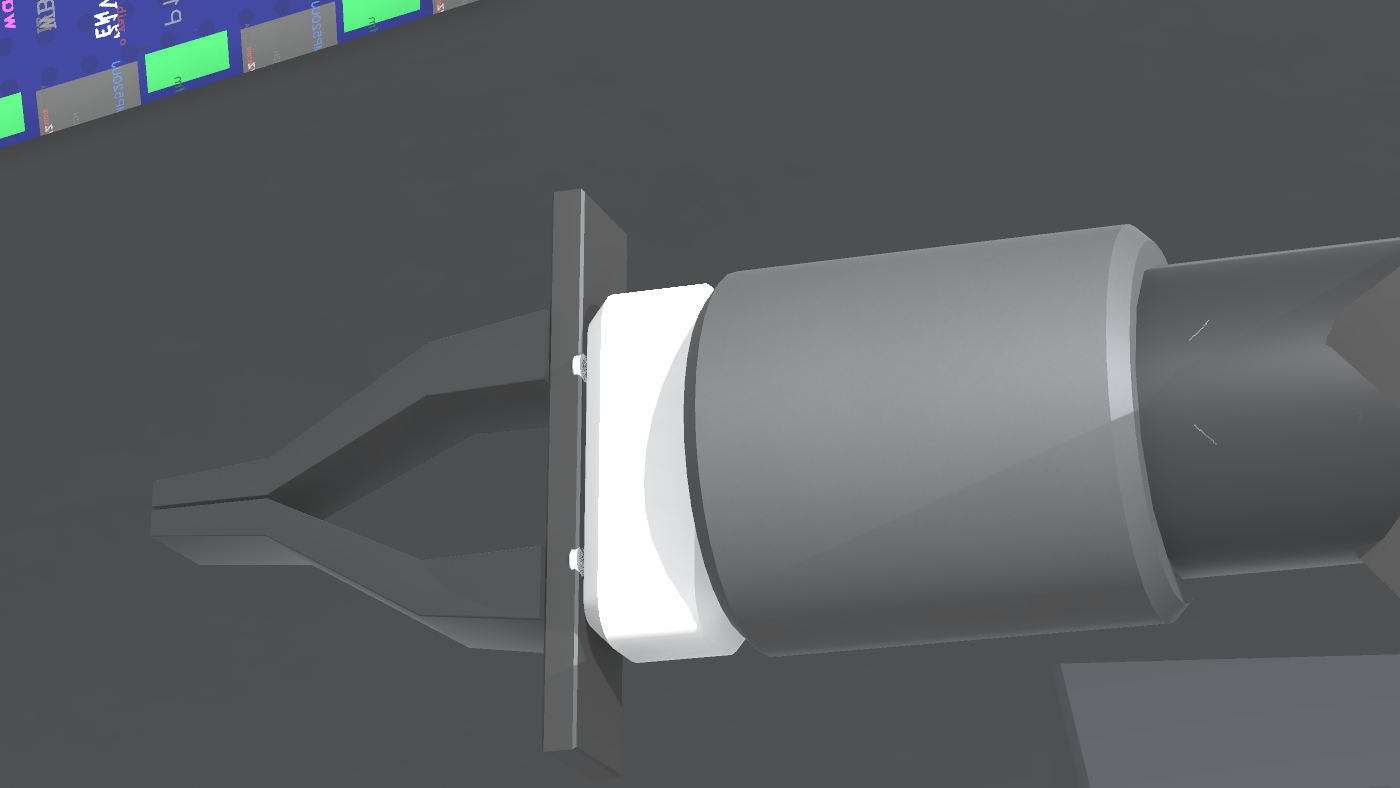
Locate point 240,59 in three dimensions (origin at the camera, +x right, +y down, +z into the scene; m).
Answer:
(-0.376, -0.274, 2.825)

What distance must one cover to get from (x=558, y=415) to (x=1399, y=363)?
14.3 centimetres

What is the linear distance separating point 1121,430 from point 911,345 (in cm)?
3.6

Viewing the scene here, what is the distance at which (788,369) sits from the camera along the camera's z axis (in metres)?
0.544

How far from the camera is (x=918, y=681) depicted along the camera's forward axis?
211.2 cm

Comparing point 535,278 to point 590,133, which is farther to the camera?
point 590,133

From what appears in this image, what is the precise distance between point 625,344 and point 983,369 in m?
0.072

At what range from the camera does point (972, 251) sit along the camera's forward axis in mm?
552

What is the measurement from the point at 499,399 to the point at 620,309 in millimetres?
28

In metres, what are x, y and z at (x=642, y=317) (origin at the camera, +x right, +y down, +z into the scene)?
(-0.010, -0.013, 0.578)

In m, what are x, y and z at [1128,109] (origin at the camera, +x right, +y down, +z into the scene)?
(0.345, -0.229, 2.781)

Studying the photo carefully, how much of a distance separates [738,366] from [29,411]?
1891mm

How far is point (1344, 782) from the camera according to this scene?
826mm

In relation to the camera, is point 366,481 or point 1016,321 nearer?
point 1016,321

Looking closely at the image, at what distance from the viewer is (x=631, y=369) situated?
0.575 m

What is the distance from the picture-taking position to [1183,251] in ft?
8.461

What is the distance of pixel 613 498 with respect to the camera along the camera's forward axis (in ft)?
1.866

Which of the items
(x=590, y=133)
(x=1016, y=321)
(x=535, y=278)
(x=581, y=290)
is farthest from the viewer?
(x=590, y=133)

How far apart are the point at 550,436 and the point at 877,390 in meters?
0.067

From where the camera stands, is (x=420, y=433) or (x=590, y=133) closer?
(x=420, y=433)

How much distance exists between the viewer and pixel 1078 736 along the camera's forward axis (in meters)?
0.842

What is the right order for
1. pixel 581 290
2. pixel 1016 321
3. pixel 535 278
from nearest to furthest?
pixel 1016 321, pixel 581 290, pixel 535 278

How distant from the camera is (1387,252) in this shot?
532mm
